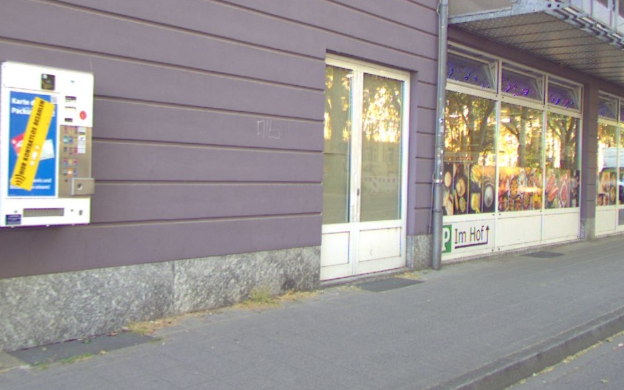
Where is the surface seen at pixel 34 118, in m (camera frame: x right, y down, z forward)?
(-1.80, -0.48, 4.10)

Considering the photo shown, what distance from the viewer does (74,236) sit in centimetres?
467

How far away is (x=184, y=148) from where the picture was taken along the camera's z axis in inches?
216

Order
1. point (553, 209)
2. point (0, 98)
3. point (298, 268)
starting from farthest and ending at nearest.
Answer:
point (553, 209), point (298, 268), point (0, 98)

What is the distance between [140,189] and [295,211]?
1.98 meters

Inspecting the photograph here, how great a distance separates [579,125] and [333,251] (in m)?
8.51

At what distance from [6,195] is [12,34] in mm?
1100

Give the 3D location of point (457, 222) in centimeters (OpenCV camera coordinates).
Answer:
(201, 37, 981)

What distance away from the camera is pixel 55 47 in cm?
445

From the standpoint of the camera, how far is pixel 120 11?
4913 mm

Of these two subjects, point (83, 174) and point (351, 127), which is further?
point (351, 127)

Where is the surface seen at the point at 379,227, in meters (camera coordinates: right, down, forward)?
(0.79, 0.37, 8.21)

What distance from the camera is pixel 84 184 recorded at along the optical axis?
4354 millimetres

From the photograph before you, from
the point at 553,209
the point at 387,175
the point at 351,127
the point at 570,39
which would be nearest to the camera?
the point at 351,127

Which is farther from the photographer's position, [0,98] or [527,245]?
[527,245]

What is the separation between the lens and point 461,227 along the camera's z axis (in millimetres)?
9876

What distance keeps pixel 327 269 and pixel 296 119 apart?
1692 millimetres

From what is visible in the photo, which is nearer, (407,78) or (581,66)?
(407,78)

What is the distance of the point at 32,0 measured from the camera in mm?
4316

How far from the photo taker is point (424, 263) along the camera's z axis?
28.9 ft

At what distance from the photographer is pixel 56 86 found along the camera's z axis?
414 centimetres

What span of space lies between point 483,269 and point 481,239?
1.48 meters

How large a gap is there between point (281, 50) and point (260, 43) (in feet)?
0.92
